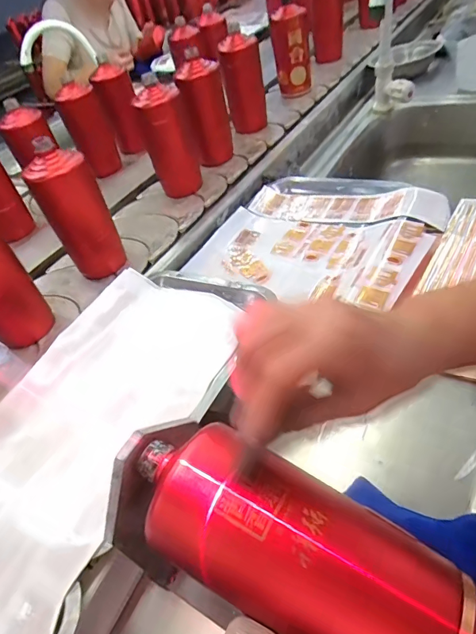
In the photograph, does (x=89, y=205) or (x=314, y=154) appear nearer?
(x=89, y=205)

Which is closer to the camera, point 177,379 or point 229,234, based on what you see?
point 177,379

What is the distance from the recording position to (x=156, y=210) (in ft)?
2.469

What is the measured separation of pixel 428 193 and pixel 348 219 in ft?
0.385

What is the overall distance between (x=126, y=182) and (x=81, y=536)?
693 millimetres

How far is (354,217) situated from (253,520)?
0.503 metres

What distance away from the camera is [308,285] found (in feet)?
1.788

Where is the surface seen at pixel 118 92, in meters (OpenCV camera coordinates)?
(-0.249, -0.469, 0.871)

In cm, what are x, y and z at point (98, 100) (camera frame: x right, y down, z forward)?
(-29.2, -45.4, 87.5)

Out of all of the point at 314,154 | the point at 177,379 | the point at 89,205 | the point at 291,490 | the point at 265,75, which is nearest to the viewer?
the point at 291,490

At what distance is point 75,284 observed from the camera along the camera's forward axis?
2.065 ft

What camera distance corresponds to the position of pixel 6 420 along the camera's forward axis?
0.415 meters

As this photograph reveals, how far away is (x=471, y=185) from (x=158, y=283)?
0.736 metres

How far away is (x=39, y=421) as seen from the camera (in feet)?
1.353

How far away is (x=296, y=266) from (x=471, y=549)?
0.382 meters

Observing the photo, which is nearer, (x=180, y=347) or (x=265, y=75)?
(x=180, y=347)

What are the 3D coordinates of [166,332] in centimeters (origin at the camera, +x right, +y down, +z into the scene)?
(-8.1, 1.8, 47.3)

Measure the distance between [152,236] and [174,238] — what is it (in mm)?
50

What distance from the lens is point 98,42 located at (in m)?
1.461

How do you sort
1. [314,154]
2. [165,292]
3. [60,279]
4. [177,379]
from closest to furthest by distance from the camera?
[177,379]
[165,292]
[60,279]
[314,154]

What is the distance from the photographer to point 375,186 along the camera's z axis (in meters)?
0.644

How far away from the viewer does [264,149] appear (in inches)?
32.35

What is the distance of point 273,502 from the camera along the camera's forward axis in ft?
0.734
